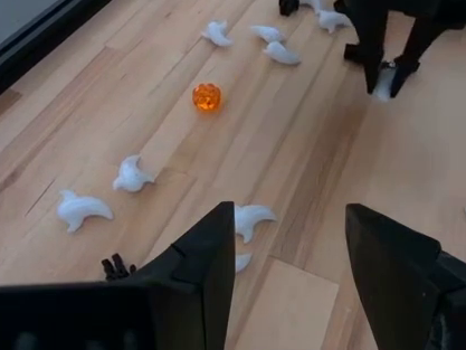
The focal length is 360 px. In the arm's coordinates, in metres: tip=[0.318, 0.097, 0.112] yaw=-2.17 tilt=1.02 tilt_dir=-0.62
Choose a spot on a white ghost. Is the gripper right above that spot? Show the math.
White ghost: at (282, 55)
Spot straight below the gripper: (282, 325)
Offset right in the picture ≈ 0.001 m
Offset up in the picture ≈ 0.216 m
Picture right, in the arm's axes = (cos(yaw), sin(yaw)) = (cos(-2.17), sin(-2.17)) = (-0.564, -0.826)
Picture up, in the arm's axes = (-sin(yaw), cos(yaw)) = (0.826, -0.564)
Move = offset right × picture right + offset up × picture up = 0.001 × (-0.564, -0.826) + 0.216 × (0.826, -0.564) = (0.178, -0.123) m
Goal = tip + move = (0.318, 0.097) + (0.178, -0.123) = (0.496, -0.026) m
Length of the move = √(0.178² + (-0.123)²) = 0.216 m
Lined up (within 0.02 m)? 0.216 ≥ 0.02, so no
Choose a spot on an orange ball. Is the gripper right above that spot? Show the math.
Orange ball: at (207, 93)
Spot straight below the gripper: (282, 325)
Offset right in the picture ≈ -0.059 m
Offset up in the picture ≈ 0.164 m
Picture right, in the arm's axes = (cos(yaw), sin(yaw)) = (cos(-2.17), sin(-2.17)) = (-0.564, -0.826)
Picture up, in the arm's axes = (-sin(yaw), cos(yaw)) = (0.826, -0.564)
Move = offset right × picture right + offset up × picture up = -0.059 × (-0.564, -0.826) + 0.164 × (0.826, -0.564) = (0.169, -0.044) m
Goal = tip + move = (0.318, 0.097) + (0.169, -0.044) = (0.487, 0.053) m
Length of the move = √(0.169² + (-0.044)²) = 0.175 m
Lined up (within 0.02 m)? 0.175 ≥ 0.02, so no
